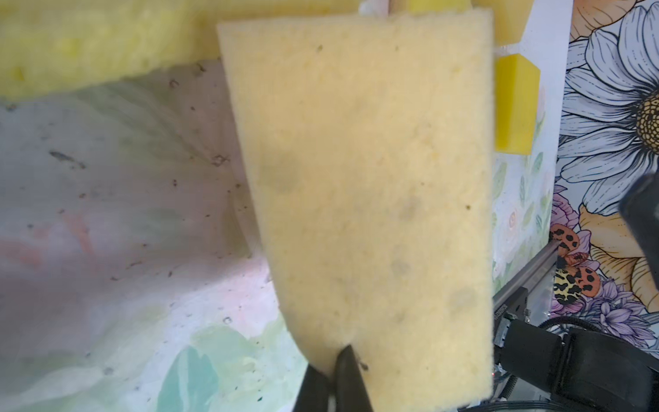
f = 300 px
> what depth is the pale yellow sponge at (370, 191) at
Roughly 8.1 centimeters.
> what depth is the spot at (71, 242) at
Roughly 10.2 centimeters.
> what depth is the spot at (620, 391) at
Roughly 28.5 centimeters.
> what depth is the spot at (608, 367) at
Roughly 29.3 centimeters.
> what depth is the spot at (233, 279) at
Roughly 14.2 centimeters.
> what depth is the spot at (447, 286) at
Roughly 9.1 centimeters.
> What depth would a depth sensor at the camera report for the spot at (217, 205)?
Roughly 13.2 centimeters.
